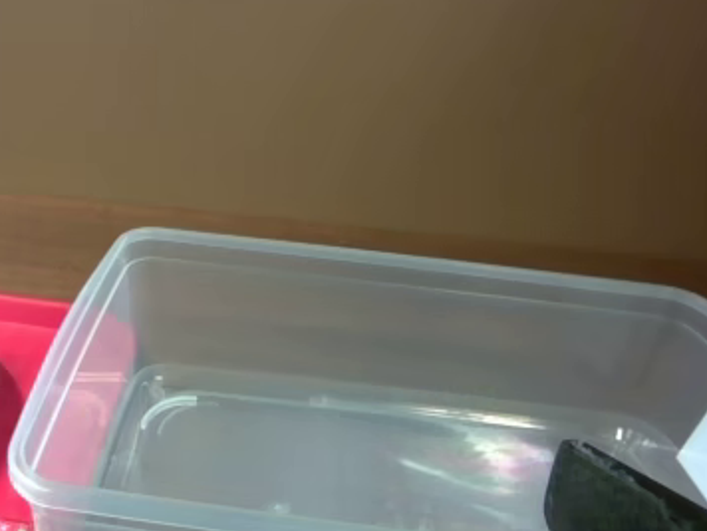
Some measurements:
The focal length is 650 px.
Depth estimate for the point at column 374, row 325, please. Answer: From where the picture was taken, the point at column 374, row 325 is about 36.4 cm away.
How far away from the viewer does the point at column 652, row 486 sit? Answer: The estimated depth of the point at column 652, row 486 from the camera is 8.5 cm.
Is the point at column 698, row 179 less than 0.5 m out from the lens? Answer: no
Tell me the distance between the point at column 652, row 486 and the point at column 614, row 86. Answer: The point at column 652, row 486 and the point at column 614, row 86 are 57.9 cm apart.
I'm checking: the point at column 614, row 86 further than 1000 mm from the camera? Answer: no
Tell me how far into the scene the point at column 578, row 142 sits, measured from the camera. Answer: The estimated depth of the point at column 578, row 142 from the camera is 62.2 cm.
